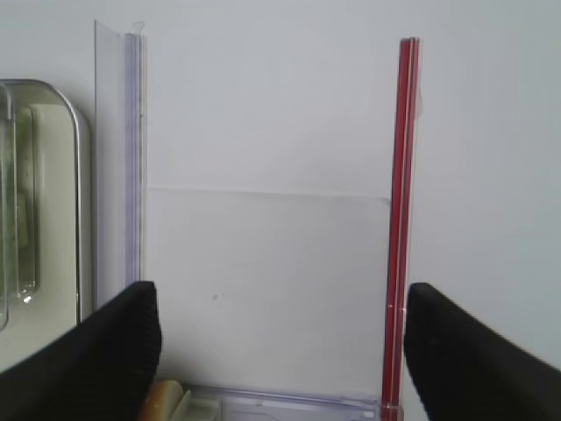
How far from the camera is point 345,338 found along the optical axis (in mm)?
262

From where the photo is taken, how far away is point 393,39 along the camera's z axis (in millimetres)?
245

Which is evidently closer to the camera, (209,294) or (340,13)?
(340,13)

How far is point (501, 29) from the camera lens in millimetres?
238

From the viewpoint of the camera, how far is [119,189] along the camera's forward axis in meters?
0.271

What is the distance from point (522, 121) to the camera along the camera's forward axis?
0.790 feet

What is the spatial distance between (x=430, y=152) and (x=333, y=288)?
3.90 inches

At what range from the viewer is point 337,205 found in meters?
0.256

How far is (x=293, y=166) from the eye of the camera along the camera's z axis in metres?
0.257

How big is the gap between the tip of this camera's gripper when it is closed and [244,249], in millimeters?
148

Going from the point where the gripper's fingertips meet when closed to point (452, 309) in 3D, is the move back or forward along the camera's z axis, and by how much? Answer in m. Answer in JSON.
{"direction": "back", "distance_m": 0.021}

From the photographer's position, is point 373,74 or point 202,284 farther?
point 202,284

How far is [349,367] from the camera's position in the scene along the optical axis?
0.863ft

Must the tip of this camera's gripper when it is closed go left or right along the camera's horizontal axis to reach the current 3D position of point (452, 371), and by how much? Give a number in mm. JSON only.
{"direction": "right", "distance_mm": 36}

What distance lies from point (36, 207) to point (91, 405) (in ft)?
0.760

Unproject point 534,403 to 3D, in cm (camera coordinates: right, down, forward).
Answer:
(3.8, 3.1, 6.5)

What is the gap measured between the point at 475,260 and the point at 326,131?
11.5cm

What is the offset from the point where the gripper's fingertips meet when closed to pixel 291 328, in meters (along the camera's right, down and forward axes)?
(0.006, 0.048, 0.146)

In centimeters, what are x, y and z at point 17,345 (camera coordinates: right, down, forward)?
(-17.7, 9.9, 28.7)

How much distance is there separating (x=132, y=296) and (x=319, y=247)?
6.50 inches

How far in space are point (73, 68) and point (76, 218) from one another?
9.4 centimetres

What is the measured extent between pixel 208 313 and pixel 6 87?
0.571ft

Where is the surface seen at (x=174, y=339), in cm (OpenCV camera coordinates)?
(-6.9, 9.1, 27.5)

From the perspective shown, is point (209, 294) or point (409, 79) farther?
point (209, 294)

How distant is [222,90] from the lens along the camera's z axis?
0.259 metres
